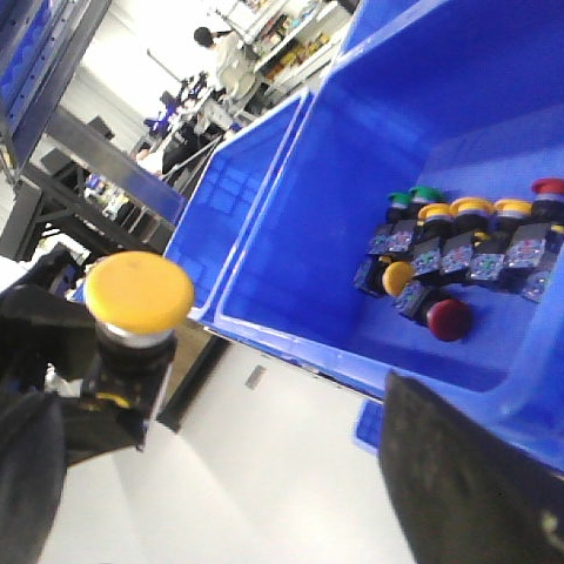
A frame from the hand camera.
Query: The yellow button near (139,293) — how far ahead of the fingertips along the approach axis?
A: 8 cm
B: 4 cm
C: 2 cm
Result: A: 8 cm
Query: Sighting down the gripper, is the yellow button near (139,293) within 1 cm of that line?
A: Yes
B: No
Result: B: No
